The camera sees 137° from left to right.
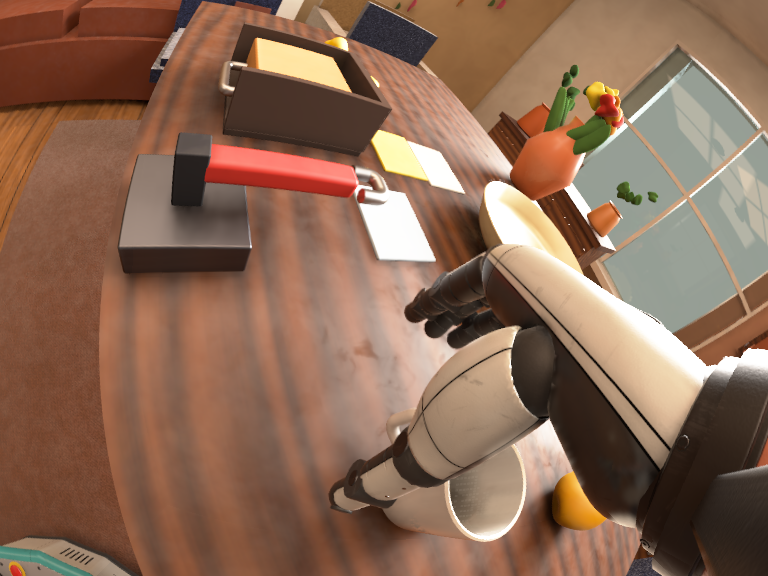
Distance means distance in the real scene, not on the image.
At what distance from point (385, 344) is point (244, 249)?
0.171 m

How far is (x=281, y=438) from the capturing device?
0.230m

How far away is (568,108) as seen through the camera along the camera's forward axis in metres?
0.715

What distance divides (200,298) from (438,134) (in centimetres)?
69.9

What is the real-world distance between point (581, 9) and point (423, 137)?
3570 mm

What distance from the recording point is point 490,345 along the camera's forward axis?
0.102 metres

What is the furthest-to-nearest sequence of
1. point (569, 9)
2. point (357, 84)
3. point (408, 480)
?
point (569, 9), point (357, 84), point (408, 480)

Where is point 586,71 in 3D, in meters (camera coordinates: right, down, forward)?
(1.997, -2.135, 2.205)

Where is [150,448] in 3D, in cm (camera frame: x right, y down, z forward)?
(-17.1, 11.7, 17.0)

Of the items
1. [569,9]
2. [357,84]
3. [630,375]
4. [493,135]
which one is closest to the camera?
[630,375]

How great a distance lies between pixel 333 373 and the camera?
0.285 m

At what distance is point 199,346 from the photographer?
0.231m

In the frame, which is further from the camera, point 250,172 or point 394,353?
point 394,353

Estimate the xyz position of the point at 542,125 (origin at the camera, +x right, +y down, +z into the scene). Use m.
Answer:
(1.016, -1.042, 1.701)

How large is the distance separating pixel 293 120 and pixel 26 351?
1.046 metres

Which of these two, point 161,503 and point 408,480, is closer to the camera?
point 408,480

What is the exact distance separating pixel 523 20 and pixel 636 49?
121.6 centimetres

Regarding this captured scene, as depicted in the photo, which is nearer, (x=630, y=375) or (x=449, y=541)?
(x=630, y=375)

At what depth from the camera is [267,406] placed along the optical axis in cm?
23.8

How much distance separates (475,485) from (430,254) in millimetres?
301

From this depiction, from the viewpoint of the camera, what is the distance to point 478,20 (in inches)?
89.71

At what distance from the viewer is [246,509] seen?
185 millimetres

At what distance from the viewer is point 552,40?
240.6 centimetres
